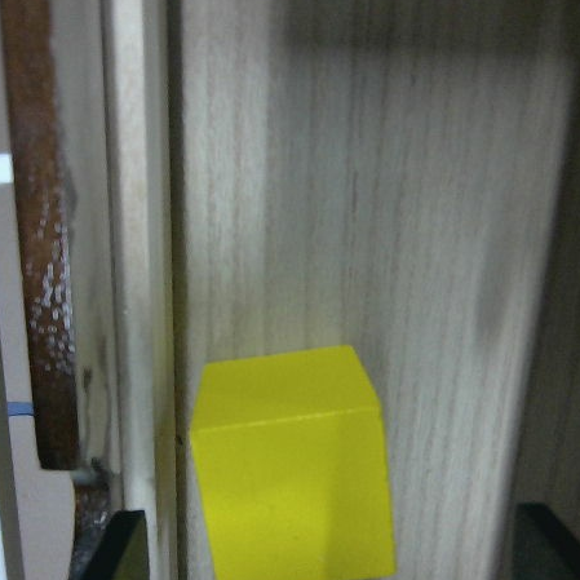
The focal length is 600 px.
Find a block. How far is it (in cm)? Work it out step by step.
Location: (286, 426)
Edge pixels: (199, 482), (385, 458)
Size in the image = √((385 − 199)² + (482 − 458)²) = 188 px
Physical size ≈ 4.8 cm
Depth = focal length × physical size ÷ size in the image = 600 × 4.8 ÷ 188 = 15.3 cm
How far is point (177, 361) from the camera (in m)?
0.194
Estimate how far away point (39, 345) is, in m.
0.120
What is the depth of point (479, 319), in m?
0.197
